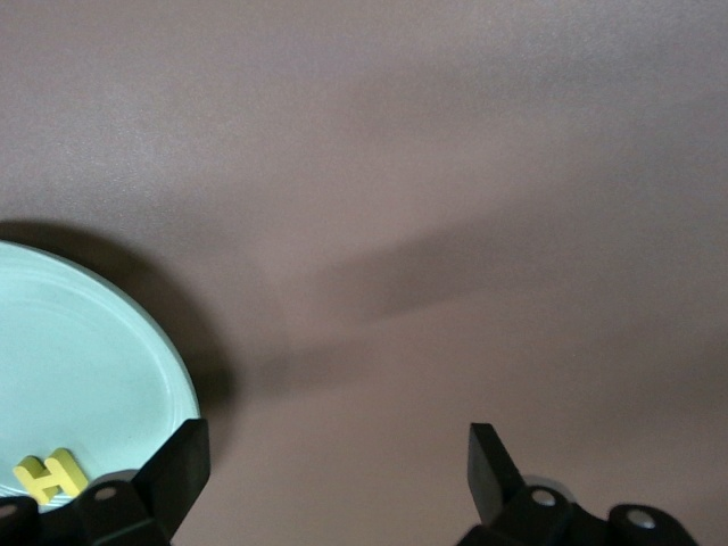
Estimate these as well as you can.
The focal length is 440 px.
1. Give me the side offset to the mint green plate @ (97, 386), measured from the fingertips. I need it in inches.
About 5.7 in left.
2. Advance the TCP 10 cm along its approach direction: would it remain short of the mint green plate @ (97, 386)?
No
